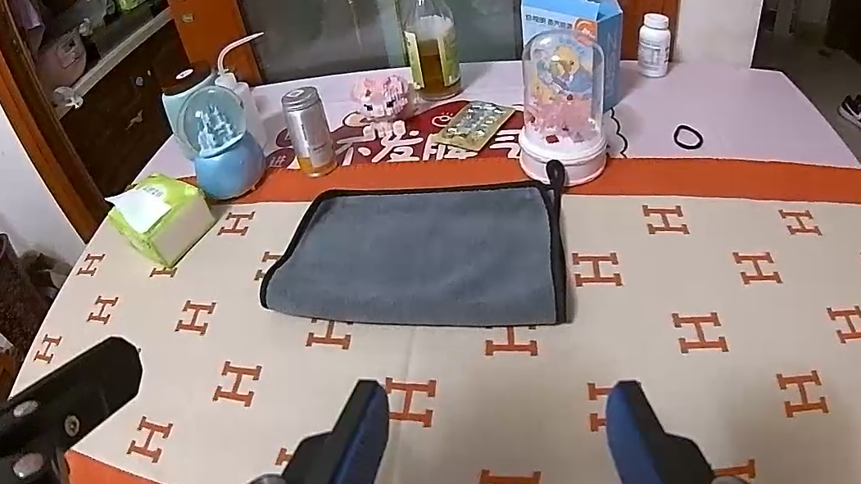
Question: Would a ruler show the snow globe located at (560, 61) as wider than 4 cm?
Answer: yes

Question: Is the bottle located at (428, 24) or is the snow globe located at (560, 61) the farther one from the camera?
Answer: the bottle

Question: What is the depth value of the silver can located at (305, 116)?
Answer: 57.3 cm

